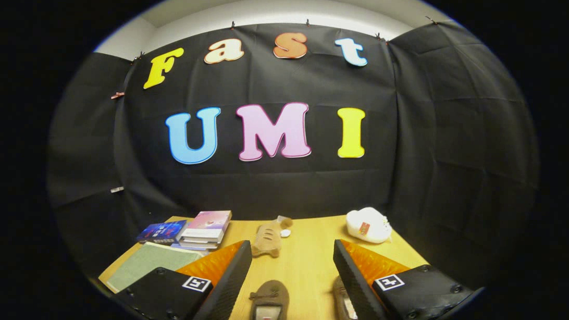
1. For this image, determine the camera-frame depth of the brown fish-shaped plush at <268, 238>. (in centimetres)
52.8 centimetres
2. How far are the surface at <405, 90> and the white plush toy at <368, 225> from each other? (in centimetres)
89.7 centimetres
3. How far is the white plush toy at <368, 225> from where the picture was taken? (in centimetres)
48.1 centimetres
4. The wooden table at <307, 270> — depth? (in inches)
16.3 inches
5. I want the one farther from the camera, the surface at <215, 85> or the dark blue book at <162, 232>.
the surface at <215, 85>
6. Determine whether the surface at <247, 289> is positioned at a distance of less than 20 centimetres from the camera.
no
